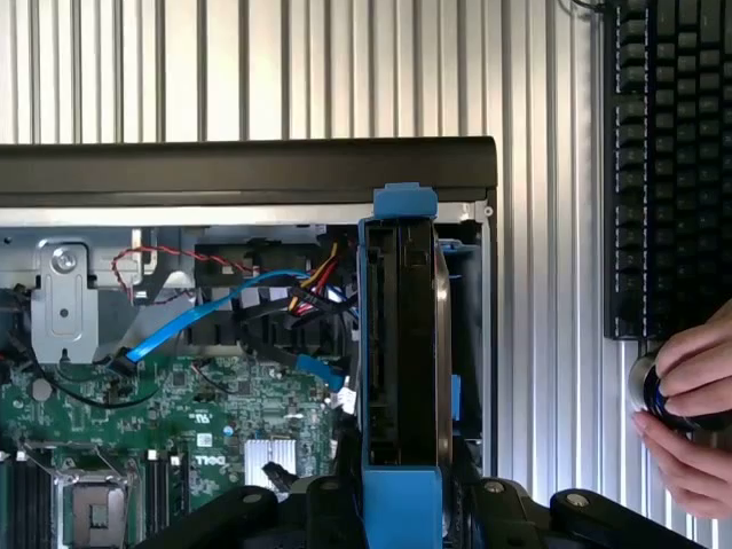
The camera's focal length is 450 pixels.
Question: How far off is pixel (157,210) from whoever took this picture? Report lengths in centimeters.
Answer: 24.7 cm

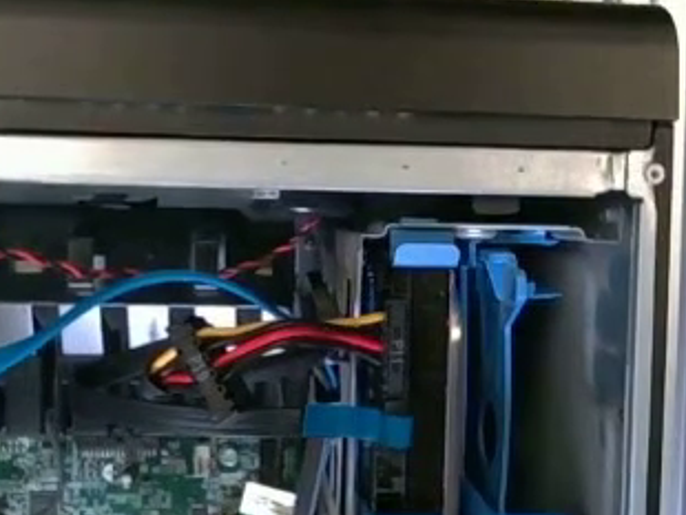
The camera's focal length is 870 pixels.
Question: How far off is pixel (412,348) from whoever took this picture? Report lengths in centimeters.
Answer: 22.0 cm

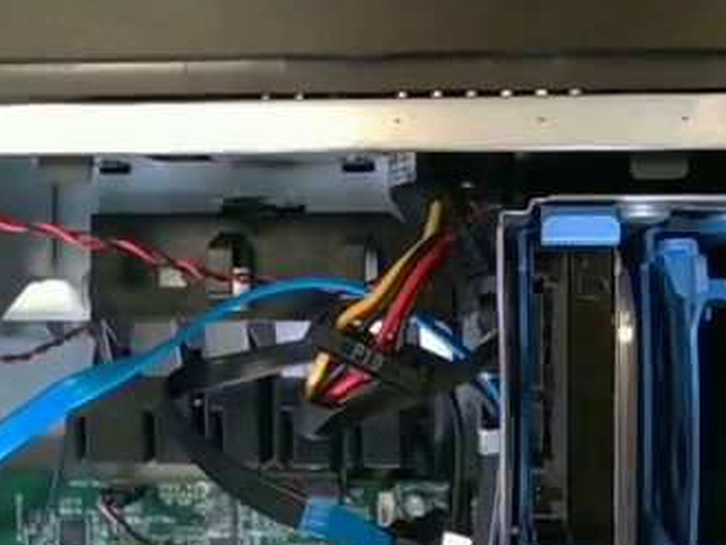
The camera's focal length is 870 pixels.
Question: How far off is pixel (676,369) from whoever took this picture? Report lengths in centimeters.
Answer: 20.0 cm

